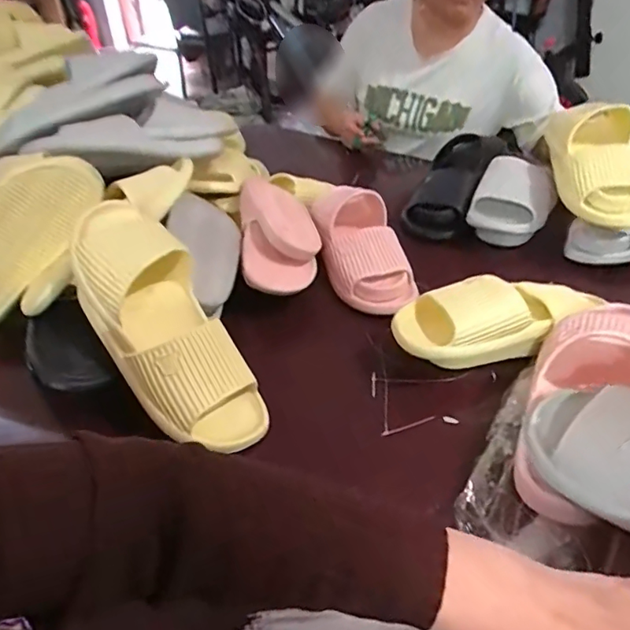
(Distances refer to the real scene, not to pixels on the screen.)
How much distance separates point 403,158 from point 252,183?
0.487 meters

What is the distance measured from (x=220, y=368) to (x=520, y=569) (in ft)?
1.058

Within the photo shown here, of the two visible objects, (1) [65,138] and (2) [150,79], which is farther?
(2) [150,79]

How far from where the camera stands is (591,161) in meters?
0.769

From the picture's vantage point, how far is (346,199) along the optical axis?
0.805 metres

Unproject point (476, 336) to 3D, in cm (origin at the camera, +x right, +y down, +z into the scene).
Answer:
(17.3, 2.3, 55.6)

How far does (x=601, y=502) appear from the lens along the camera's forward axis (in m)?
0.376

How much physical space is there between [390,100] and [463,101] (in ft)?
0.522

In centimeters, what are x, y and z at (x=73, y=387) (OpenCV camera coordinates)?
(-24.3, 7.3, 52.3)

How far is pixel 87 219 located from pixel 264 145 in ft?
1.945

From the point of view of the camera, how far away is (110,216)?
0.564 metres

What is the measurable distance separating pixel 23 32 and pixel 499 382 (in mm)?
879

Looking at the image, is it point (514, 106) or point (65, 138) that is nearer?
point (65, 138)

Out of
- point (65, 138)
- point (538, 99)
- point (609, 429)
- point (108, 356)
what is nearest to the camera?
point (609, 429)

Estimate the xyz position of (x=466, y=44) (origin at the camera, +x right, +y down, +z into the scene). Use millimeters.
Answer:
(324, -578, 1111)

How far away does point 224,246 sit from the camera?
767 millimetres

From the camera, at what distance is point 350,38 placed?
126.7 centimetres

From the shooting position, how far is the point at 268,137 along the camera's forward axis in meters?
1.071

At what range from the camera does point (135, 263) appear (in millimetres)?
505

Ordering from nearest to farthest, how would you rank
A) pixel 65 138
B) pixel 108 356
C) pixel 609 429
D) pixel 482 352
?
pixel 609 429
pixel 108 356
pixel 482 352
pixel 65 138

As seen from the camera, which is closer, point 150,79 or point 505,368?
point 505,368

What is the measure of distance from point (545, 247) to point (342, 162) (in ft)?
1.638

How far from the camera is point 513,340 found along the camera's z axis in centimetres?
57.6
